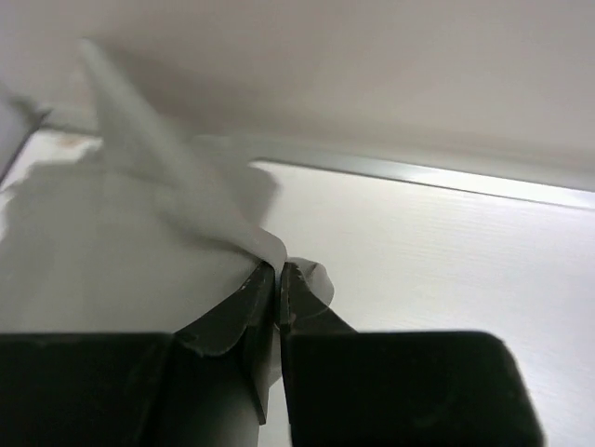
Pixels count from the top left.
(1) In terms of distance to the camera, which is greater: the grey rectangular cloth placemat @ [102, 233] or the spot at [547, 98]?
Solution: Of the grey rectangular cloth placemat @ [102, 233] and the spot at [547, 98], the more remote from the camera is the grey rectangular cloth placemat @ [102, 233].
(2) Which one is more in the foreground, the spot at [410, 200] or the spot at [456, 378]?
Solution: In the comparison between the spot at [410, 200] and the spot at [456, 378], the closer to the camera is the spot at [456, 378].
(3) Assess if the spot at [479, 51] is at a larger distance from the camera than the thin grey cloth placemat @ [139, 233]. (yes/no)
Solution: no
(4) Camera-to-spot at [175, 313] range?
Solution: The camera sees the spot at [175, 313] at a depth of 0.309 m.
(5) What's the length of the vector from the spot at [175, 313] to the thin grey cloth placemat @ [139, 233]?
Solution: The 3D distance between the spot at [175, 313] and the thin grey cloth placemat @ [139, 233] comes to 0.089 m.
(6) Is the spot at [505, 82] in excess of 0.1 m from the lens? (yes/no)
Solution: yes
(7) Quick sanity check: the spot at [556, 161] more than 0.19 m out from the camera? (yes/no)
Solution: yes
